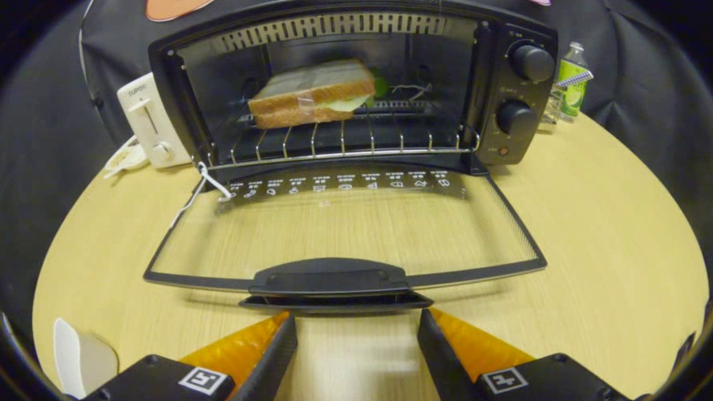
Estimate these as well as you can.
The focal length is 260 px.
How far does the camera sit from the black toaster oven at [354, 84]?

~19.7 centimeters

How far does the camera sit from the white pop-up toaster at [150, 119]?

~22.9 centimeters

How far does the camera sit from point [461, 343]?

~9.7 centimeters

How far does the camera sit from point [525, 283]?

~15.7 centimeters

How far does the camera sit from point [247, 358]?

~9.0 centimeters

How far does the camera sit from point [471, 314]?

~14.5 centimeters

